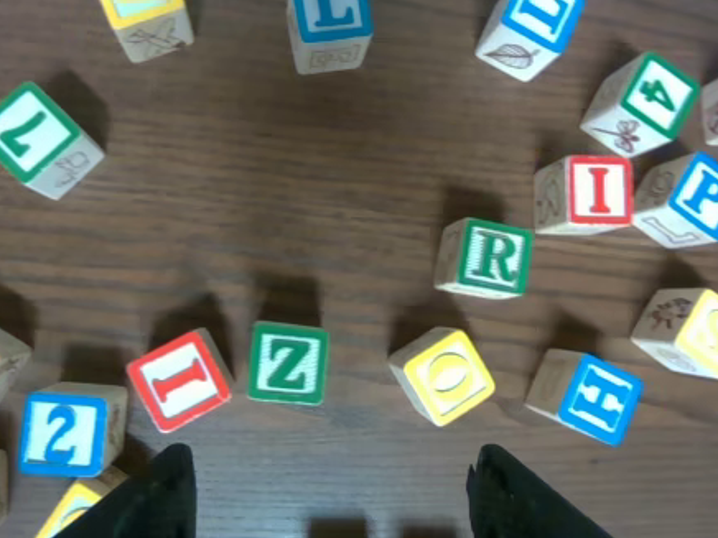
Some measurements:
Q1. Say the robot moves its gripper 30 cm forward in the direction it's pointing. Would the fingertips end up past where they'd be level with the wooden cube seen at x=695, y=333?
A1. Yep

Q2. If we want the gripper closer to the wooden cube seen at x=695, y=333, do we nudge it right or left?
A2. Right

